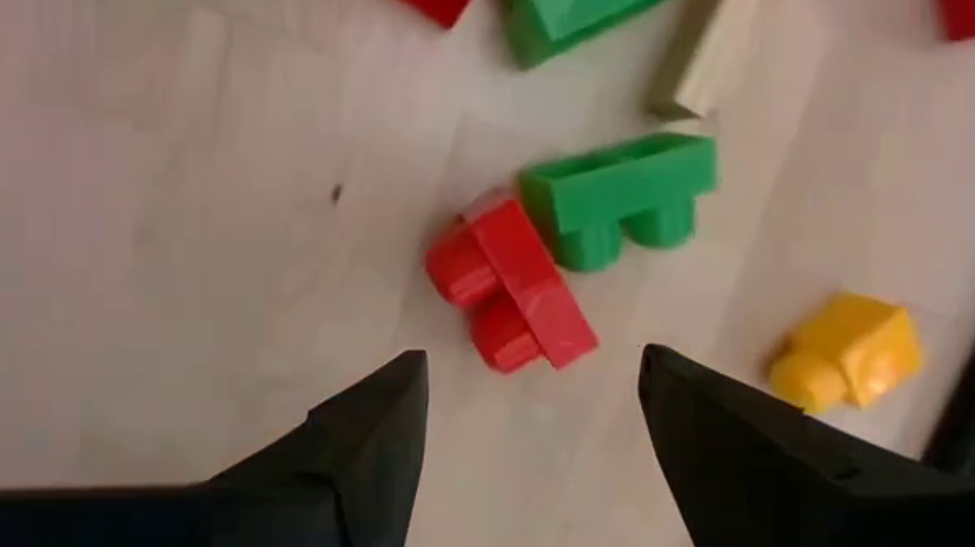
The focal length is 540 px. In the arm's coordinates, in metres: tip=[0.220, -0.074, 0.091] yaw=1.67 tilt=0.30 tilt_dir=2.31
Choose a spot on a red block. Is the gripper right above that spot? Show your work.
Red block: pixel (510, 282)
Spot straight below the gripper: (453, 286)
Gap right in the picture ≈ 0.019 m
Gap up in the picture ≈ 0.002 m
Picture right, in the arm's axes = (cos(yaw), sin(yaw)) = (cos(1.67), sin(1.67)) = (-0.099, 0.995)
Picture up, in the arm's axes = (-sin(yaw), cos(yaw)) = (-0.995, -0.099)
Move = gap right * picture right + gap up * picture up = 0.019 * (-0.099, 0.995) + 0.002 * (-0.995, -0.099) = (-0.004, 0.019) m
Target = tip + move = (0.220, -0.074) + (-0.004, 0.019) = (0.216, -0.055) m
Distance to move = sqrt((-0.004)^2 + 0.019^2) = 0.019 m
Lined up (within 0.02 m)? 0.019 < 0.02, so yes
